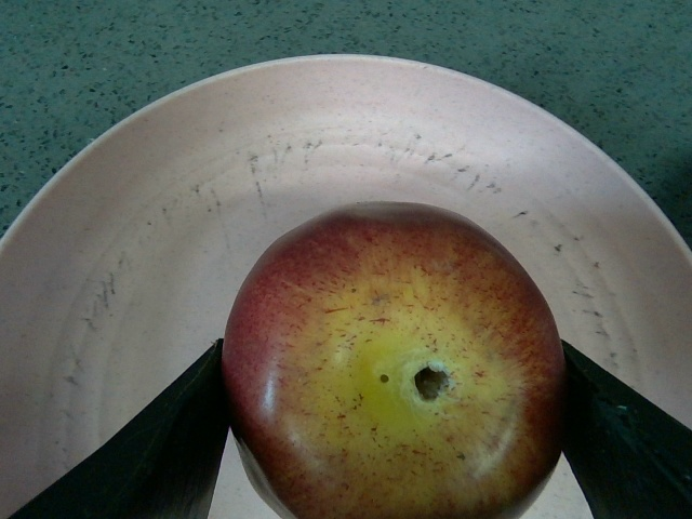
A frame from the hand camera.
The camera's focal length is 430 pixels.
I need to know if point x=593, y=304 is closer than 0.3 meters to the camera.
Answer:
Yep
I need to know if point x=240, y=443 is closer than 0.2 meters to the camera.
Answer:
Yep
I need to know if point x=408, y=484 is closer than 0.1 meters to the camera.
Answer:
Yep
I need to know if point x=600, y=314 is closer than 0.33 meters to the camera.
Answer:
Yep
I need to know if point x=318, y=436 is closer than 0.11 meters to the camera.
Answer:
Yep
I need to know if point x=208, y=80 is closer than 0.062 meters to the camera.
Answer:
Nope
